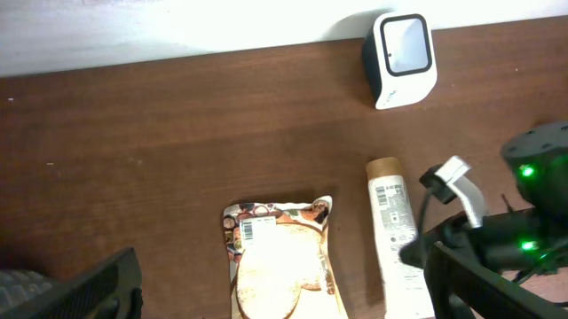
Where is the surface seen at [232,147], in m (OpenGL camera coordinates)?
(-0.081, 0.020, -0.441)

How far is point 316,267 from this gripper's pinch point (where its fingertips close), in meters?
0.31

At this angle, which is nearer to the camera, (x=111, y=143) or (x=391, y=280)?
(x=391, y=280)

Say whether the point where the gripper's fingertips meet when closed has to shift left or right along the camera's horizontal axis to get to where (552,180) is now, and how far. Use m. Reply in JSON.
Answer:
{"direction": "right", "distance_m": 0.219}

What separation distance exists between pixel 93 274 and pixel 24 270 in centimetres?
39.8

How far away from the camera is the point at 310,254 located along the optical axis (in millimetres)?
383

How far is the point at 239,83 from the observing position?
47.1 cm

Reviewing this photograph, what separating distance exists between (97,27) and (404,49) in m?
0.43

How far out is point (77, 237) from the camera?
1.282ft

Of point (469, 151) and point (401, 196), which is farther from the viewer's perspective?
point (469, 151)

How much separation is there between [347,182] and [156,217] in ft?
0.93

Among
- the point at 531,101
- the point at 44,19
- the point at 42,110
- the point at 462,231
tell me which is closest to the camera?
the point at 462,231

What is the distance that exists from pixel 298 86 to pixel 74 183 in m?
0.37

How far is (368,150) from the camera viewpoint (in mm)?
456

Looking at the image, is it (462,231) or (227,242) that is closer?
(462,231)

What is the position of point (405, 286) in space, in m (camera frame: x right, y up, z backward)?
(0.153, -0.161, -0.365)

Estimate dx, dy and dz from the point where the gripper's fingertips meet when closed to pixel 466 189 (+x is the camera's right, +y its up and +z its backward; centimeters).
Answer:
(20.0, 0.2, -22.0)

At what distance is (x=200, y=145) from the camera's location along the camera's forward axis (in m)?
0.44

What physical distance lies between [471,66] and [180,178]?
1.751ft

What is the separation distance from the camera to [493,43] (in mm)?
529

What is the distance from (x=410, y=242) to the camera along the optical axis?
36.9cm

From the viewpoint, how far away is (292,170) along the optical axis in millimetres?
438

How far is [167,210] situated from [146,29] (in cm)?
26.2

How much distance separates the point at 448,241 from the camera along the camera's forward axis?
306 millimetres

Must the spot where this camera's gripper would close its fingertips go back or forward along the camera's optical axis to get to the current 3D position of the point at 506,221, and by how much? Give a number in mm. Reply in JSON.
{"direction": "forward", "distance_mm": 191}

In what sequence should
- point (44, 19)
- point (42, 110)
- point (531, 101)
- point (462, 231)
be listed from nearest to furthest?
point (462, 231), point (44, 19), point (42, 110), point (531, 101)

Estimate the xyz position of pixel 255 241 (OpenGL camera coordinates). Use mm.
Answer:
(-40, -108, -385)
